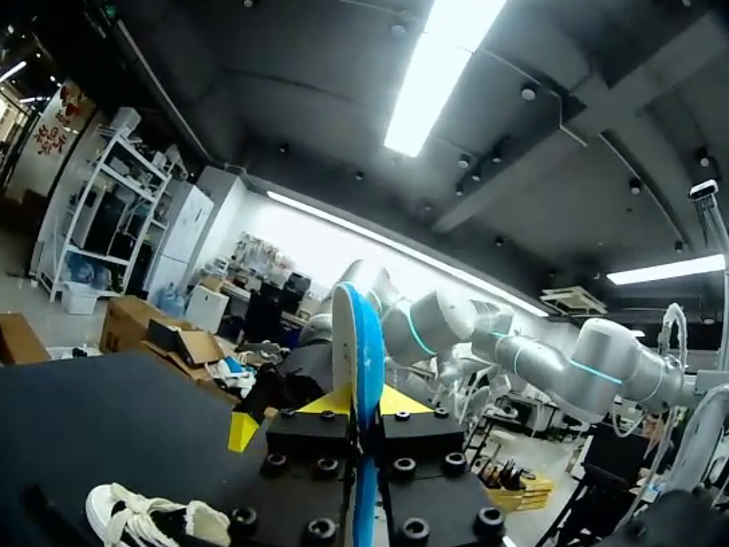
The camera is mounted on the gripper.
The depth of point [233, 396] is one hundred seventeen centimetres.
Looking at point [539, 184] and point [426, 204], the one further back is point [426, 204].
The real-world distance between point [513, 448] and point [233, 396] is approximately four hundred twenty-seven centimetres.
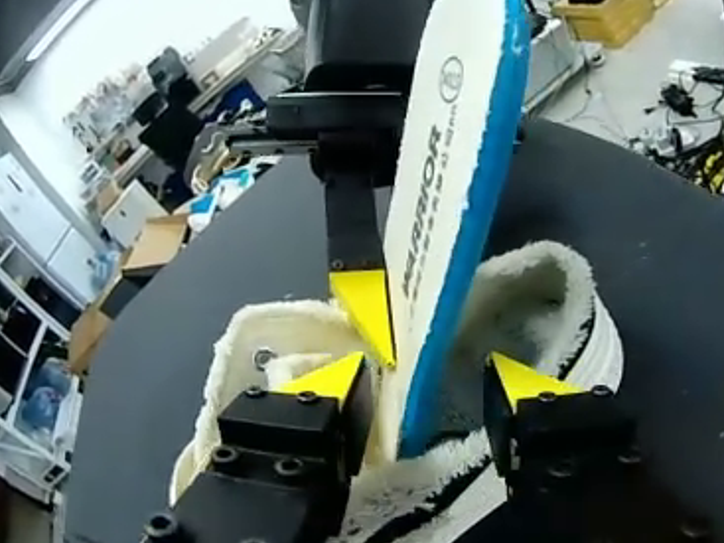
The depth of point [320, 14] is seventeen centimetres.
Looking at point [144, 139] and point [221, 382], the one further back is point [144, 139].
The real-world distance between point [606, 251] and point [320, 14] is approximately nineteen centimetres.
